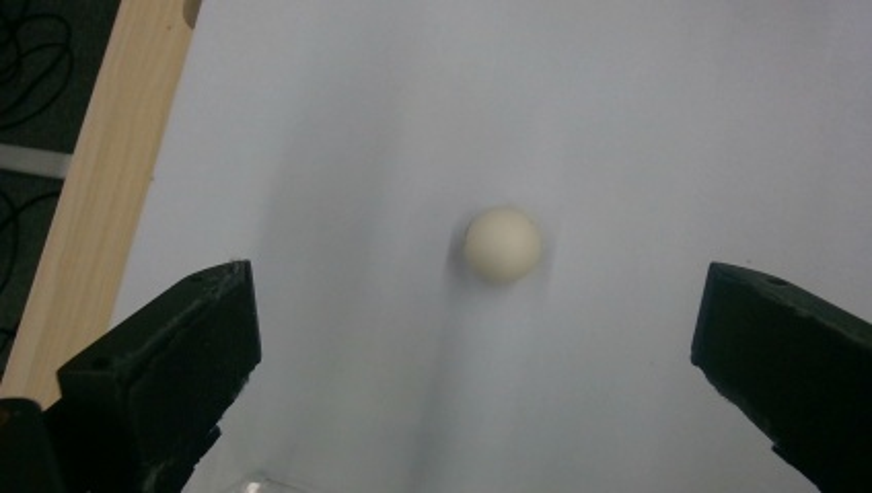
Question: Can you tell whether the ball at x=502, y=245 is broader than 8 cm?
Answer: no

